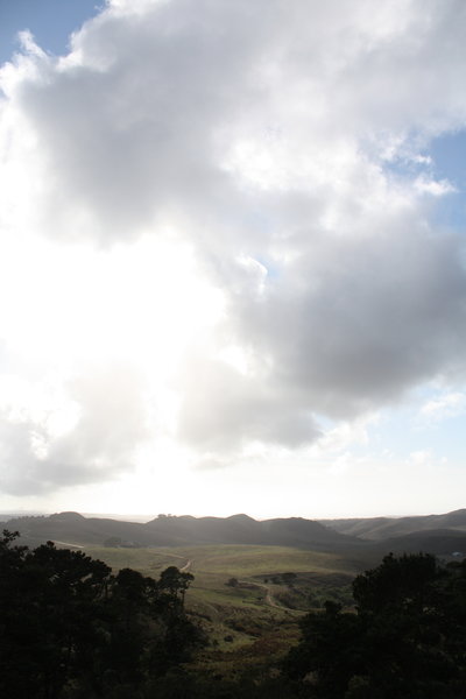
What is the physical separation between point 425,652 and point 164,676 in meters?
27.0

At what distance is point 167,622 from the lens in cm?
6719

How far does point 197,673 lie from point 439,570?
3235 centimetres

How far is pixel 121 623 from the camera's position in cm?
5369

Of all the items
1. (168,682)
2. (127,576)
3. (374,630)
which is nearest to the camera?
(374,630)

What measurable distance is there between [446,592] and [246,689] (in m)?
23.2

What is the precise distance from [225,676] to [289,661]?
2140 cm

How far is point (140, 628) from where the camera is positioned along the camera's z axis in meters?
59.1

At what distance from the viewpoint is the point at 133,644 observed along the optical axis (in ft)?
156

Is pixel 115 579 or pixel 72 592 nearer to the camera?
pixel 72 592

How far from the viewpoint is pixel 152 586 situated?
65750mm

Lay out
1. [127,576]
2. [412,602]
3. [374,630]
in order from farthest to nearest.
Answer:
1. [127,576]
2. [412,602]
3. [374,630]

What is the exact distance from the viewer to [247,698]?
36.1 metres

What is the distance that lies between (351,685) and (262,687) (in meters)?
8.79

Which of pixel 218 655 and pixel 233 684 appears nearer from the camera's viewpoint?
pixel 233 684

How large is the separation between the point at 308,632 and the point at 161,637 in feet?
129

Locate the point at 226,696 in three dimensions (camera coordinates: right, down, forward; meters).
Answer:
(-0.53, 28.93, 35.88)

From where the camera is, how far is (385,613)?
38406 mm

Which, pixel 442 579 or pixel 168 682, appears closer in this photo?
pixel 168 682

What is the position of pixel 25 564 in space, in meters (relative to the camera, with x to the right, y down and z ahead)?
(-22.64, 23.40, 46.78)

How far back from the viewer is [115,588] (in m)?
56.7

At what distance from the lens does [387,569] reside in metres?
52.0

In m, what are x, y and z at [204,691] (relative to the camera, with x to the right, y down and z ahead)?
(-2.43, 29.14, 36.62)
